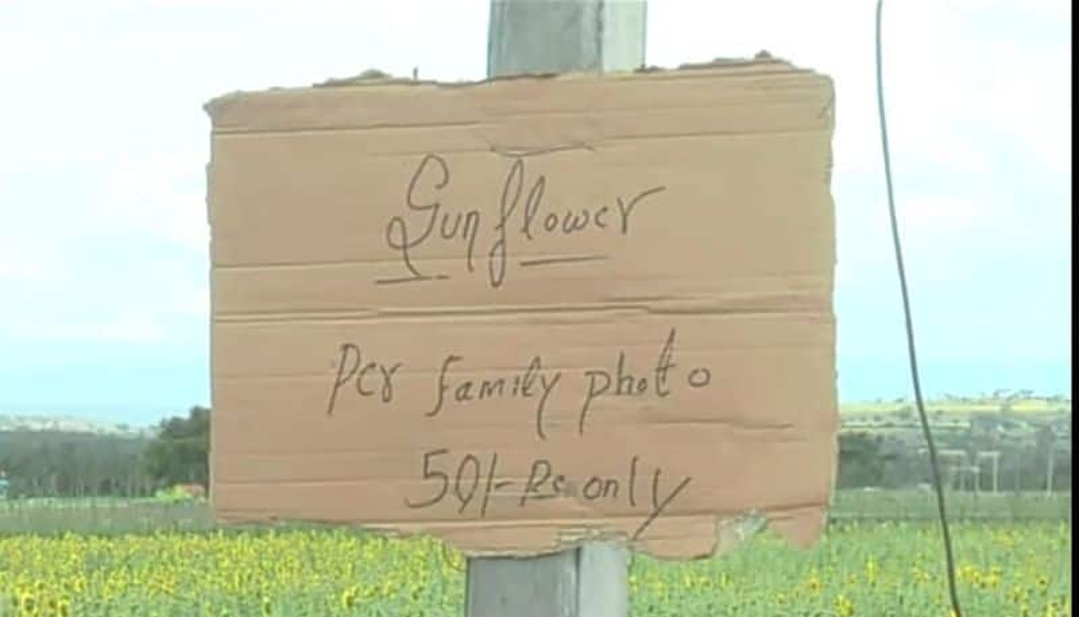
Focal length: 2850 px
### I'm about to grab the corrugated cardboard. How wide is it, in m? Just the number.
0.50

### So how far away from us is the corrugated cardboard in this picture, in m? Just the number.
2.31

